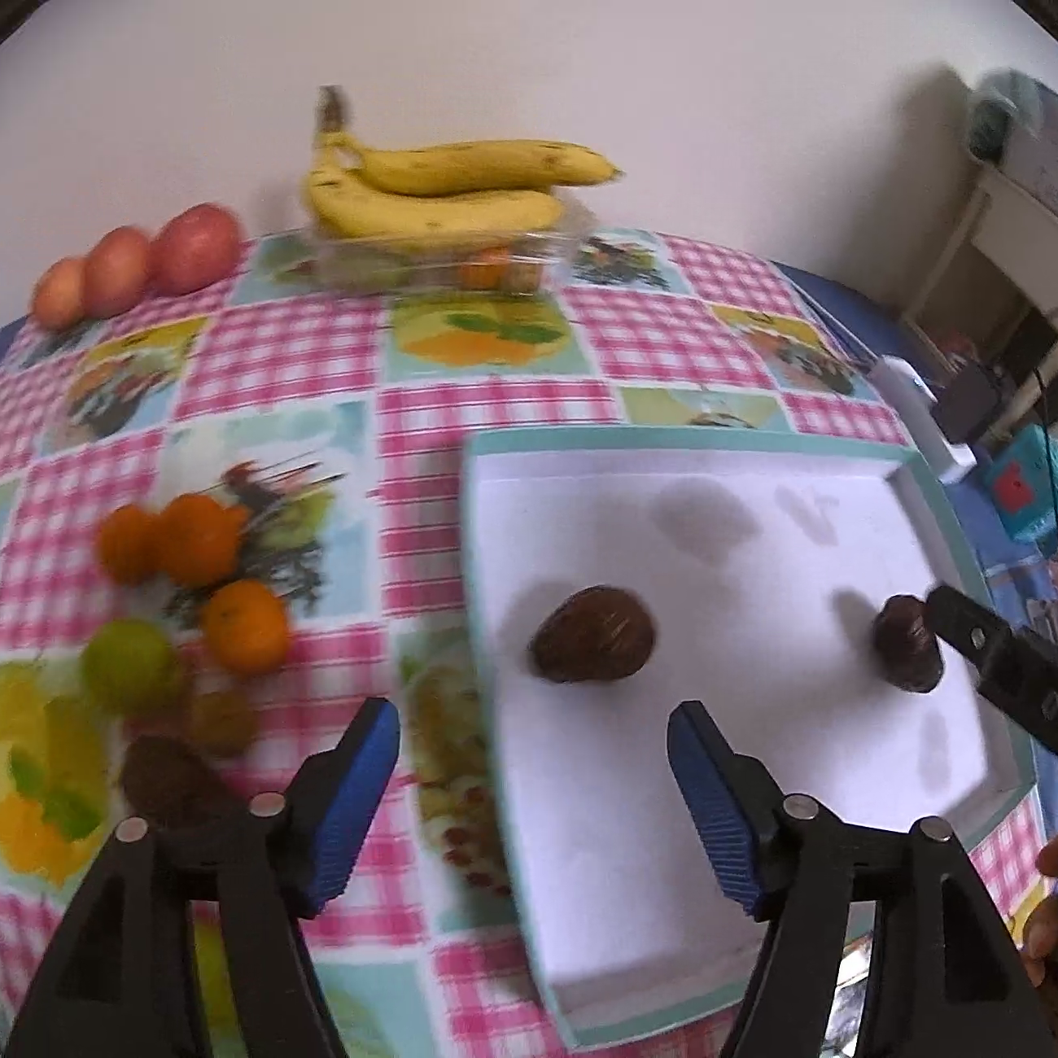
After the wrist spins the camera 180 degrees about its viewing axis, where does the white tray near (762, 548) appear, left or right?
left
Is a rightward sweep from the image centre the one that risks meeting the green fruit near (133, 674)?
no
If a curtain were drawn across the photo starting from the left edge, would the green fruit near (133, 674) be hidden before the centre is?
yes
